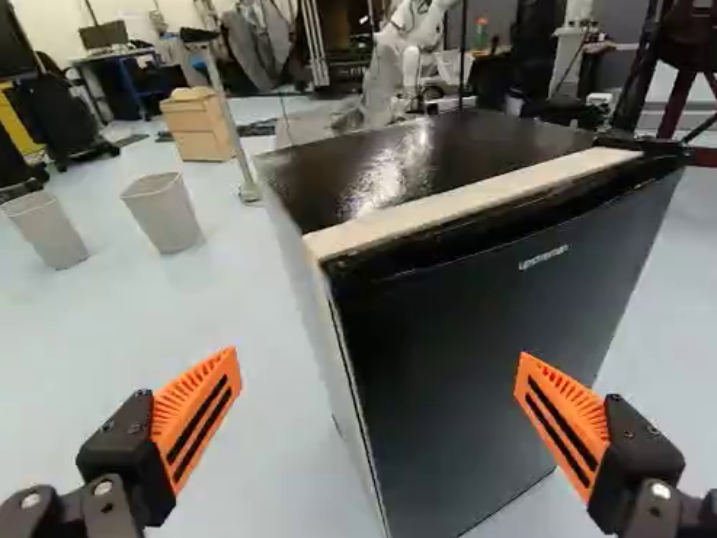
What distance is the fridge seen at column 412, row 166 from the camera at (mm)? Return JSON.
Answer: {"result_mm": 472}
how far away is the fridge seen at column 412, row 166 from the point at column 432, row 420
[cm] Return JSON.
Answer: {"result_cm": 34}
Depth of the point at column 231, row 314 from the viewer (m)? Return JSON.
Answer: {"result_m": 1.51}
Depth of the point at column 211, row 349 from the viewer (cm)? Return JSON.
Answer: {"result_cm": 135}
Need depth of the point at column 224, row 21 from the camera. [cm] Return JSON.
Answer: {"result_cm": 661}
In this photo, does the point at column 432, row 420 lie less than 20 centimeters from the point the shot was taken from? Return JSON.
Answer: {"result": false}
